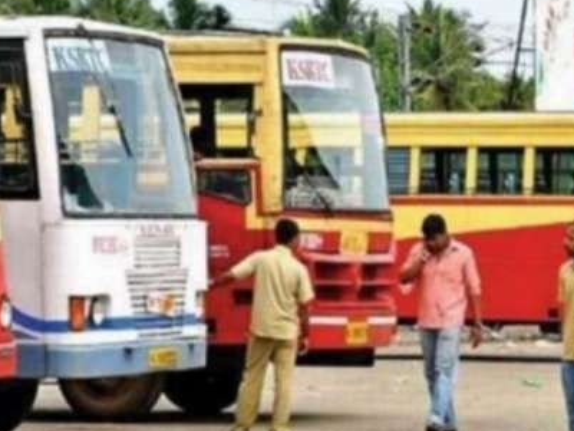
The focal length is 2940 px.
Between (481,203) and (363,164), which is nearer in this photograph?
(363,164)

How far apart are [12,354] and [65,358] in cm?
127

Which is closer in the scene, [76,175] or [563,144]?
[76,175]

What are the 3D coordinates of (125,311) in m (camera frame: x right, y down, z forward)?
(-1.17, 0.69, 21.36)

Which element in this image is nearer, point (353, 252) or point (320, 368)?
point (353, 252)

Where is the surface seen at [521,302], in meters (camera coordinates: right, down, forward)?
(2.99, 1.11, 37.51)

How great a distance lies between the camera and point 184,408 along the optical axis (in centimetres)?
2637

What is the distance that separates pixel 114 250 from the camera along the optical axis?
21.2 metres

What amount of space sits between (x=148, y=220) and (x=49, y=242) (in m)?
1.09

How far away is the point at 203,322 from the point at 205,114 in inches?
122

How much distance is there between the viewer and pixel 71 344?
20.8 meters

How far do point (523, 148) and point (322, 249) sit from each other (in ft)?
41.3

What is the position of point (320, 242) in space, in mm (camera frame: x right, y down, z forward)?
(289, 227, 25142)

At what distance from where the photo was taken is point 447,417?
23.5 meters

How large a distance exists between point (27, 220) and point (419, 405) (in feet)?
26.5

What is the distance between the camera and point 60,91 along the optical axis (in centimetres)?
2133

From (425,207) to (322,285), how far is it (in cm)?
1282

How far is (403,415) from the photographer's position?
87.0ft

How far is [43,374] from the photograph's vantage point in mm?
20778

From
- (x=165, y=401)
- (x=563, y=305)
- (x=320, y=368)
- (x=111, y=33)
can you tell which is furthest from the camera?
(x=320, y=368)

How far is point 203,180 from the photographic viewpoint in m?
24.6

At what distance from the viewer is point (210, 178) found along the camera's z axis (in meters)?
24.7

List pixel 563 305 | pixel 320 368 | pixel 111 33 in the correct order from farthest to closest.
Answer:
pixel 320 368 > pixel 111 33 > pixel 563 305
